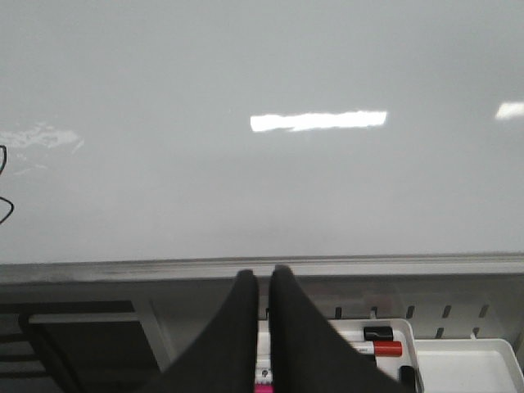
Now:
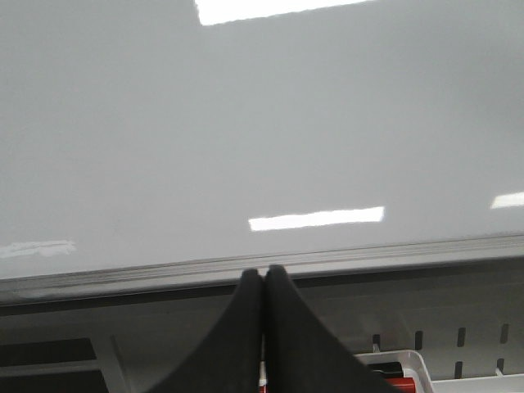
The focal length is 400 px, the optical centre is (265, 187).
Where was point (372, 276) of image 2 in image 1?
[379, 279]
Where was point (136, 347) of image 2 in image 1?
[169, 307]
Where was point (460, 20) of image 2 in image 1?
[497, 43]
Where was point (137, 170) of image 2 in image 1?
[172, 174]
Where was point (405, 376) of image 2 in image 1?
[394, 339]
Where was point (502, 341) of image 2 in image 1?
[480, 316]
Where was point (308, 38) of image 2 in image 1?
[341, 52]
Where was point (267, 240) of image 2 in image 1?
[289, 244]
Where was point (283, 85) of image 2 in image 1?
[313, 100]
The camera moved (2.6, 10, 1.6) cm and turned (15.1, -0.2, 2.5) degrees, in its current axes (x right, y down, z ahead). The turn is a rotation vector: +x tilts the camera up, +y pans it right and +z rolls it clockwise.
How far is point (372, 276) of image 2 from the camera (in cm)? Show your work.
Match in image 1: (379, 279)
Lens distortion: small
Without the rotation = (379, 279) rotated by (-15.1, 0.2, -2.5) degrees = (399, 394)
Parallax in y = 394 − 276 = 118 px
Pixels from centre = 394 − 187 = 207 px
Depth = (focal length × move down − pixels from centre × move ahead) / parallax = (400 × 10 − 207 × 1.6) / 118 = (4000 − 331.2) / 118 = 3668.8 / 118 = 31.1 cm
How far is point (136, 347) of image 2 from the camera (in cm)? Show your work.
Match in image 1: (169, 307)
Lens distortion: small
Without the rotation = (169, 307) rotated by (-15.1, 0.2, -2.5) degrees = (167, 440)
Parallax in y = 440 − 347 = 93 px
Pixels from centre = 440 − 187 = 253 px
Depth = (focal length × move down − pixels from centre × move ahead) / parallax = (400 × 10 − 253 × 1.6) / 93 = (4000 − 404.8) / 93 = 3595.2 / 93 = 38.7 cm
